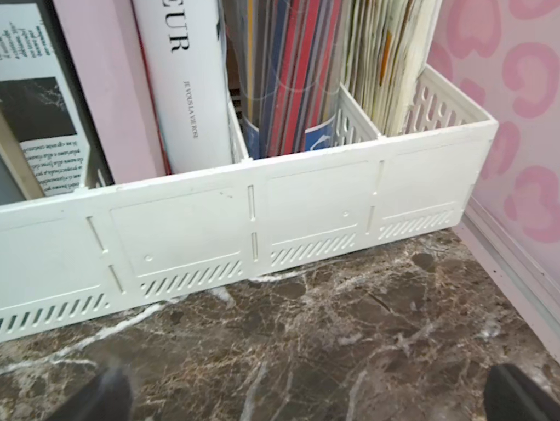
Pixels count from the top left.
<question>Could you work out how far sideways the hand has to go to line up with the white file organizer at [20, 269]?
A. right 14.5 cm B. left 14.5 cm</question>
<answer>B</answer>
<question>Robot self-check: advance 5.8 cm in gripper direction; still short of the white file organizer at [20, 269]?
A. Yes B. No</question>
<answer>A</answer>
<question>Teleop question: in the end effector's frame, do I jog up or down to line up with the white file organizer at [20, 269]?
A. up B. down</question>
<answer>B</answer>
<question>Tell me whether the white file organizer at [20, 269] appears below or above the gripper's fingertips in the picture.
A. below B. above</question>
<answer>B</answer>
